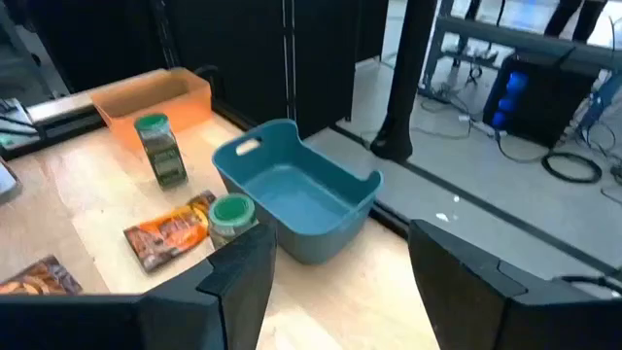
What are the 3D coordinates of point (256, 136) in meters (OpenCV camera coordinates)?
(-0.084, -0.059, 0.462)

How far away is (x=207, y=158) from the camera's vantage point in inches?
21.03

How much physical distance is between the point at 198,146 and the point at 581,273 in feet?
5.39

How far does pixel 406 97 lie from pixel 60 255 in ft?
5.45

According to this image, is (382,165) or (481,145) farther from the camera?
(481,145)

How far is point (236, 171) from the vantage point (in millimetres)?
457

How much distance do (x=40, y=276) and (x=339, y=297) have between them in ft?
1.11

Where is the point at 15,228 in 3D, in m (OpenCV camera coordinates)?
(-0.400, 0.070, 0.416)

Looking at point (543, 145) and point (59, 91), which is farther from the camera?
point (59, 91)

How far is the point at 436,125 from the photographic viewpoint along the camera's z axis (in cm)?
223.8

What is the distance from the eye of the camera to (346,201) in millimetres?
449

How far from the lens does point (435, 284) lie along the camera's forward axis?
0.284 ft

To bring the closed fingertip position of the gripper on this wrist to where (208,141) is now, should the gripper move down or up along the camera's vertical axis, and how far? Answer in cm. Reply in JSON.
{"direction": "up", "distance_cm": 8.3}

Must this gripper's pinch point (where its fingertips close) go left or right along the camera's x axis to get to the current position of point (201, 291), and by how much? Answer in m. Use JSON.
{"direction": "left", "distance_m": 0.031}

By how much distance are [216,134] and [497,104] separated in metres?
2.16

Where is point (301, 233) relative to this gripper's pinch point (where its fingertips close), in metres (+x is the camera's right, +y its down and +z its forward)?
(-0.022, 0.040, 0.211)

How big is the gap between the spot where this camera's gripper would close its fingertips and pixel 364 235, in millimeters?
316

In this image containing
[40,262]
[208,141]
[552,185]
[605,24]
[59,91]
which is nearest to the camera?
[40,262]

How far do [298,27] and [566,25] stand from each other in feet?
6.31

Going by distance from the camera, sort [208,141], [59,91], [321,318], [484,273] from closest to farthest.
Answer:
[484,273] < [321,318] < [208,141] < [59,91]

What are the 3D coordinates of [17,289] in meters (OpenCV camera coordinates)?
(-0.322, 0.123, 0.340)

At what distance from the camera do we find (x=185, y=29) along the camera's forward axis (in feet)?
4.00

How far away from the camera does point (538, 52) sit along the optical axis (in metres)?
1.94

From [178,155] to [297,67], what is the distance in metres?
1.35

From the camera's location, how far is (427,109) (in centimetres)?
242.1

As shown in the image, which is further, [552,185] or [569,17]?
[569,17]

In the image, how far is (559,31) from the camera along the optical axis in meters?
2.13
